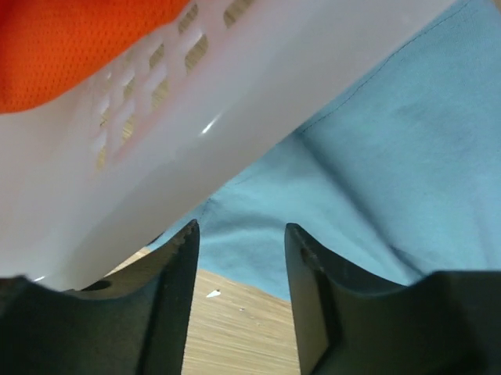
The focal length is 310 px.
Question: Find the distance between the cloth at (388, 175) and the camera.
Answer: 20.3 cm.

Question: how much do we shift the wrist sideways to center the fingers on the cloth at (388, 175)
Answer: Right 9.5 cm.

